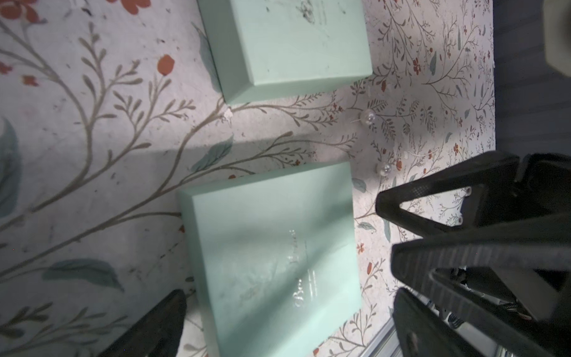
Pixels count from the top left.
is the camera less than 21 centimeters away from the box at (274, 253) yes
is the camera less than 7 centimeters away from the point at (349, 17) no
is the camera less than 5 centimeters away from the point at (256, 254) no
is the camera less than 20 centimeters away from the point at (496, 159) yes
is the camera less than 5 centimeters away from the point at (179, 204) no
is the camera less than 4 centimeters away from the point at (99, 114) no
